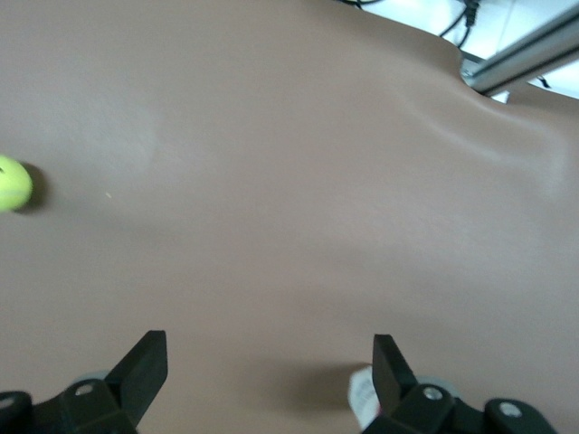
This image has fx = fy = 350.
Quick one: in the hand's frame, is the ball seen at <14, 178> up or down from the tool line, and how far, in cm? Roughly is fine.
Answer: 9 centimetres up
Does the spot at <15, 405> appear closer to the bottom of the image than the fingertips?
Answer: yes
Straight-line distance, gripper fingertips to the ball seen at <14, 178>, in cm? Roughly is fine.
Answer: approx. 43 centimetres
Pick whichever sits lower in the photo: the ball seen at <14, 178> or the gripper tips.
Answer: the gripper tips
